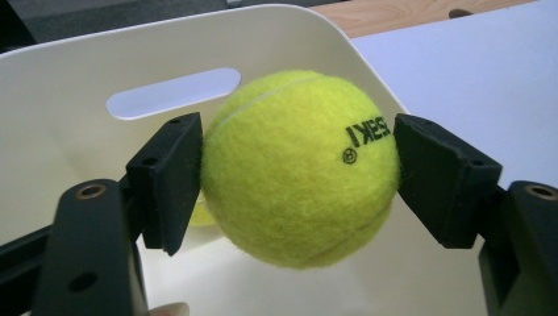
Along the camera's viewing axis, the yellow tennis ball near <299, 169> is 0.08 m out.
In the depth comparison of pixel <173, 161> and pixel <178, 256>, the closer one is pixel <173, 161>.
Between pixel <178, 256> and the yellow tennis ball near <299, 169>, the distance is 0.17 m.
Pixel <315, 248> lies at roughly 0.09 m from the camera.
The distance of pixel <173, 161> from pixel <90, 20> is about 1.54 m.
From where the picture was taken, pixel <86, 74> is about 0.14 m away.
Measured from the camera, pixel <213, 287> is 0.21 m away.
